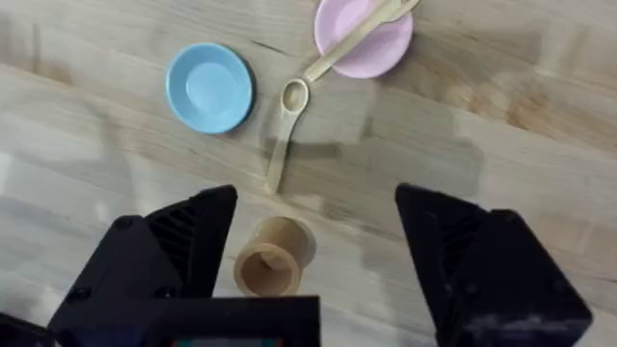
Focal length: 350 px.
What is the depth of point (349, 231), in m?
0.343
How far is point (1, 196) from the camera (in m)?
0.375
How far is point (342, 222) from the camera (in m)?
0.341
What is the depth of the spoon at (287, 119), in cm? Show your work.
Physical span ≈ 10.0 cm
Opposite edges: (266, 181), (301, 79)
Span in the image = √((301 − 266)² + (181 − 79)²) = 108 px
Distance from the camera = focal length × physical span / span in the image = 350 × 10.0 / 108 = 32.4 cm
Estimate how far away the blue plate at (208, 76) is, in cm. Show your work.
Physical span ≈ 7.8 cm
Opposite edges: (209, 43), (209, 133)
Span in the image = 133 − 43 = 90 px
Distance from the camera = focal length × physical span / span in the image = 350 × 7.8 / 90 = 30.3 cm
